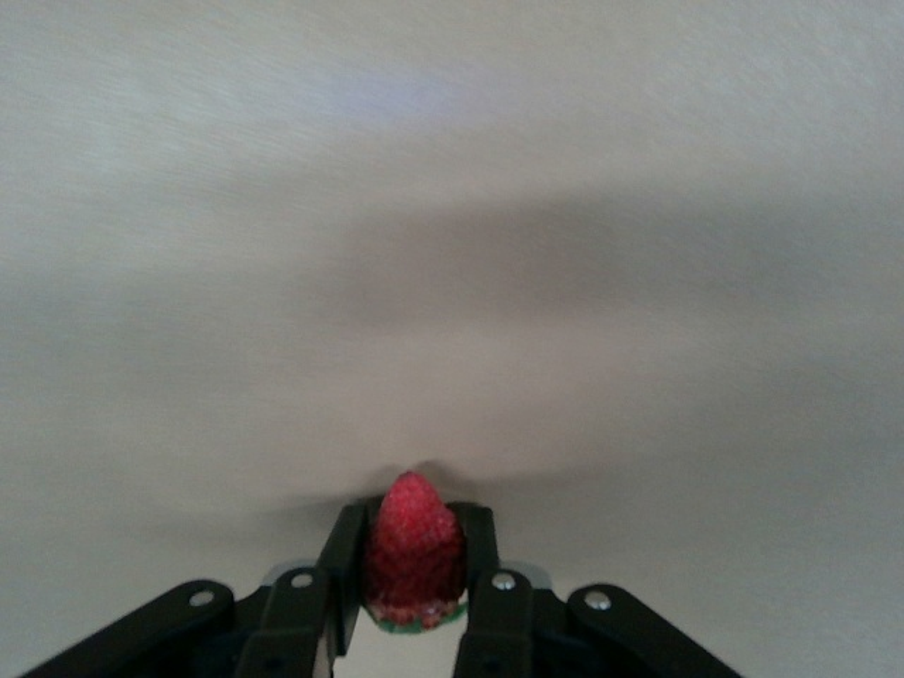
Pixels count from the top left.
Do you know how wide the small red strawberry is? (in millimeters)
25mm.

What's the camera depth reading for the small red strawberry? (in millimeters)
134mm.

From the image, estimate how long the small red strawberry really is. (in millimeters)
38mm.

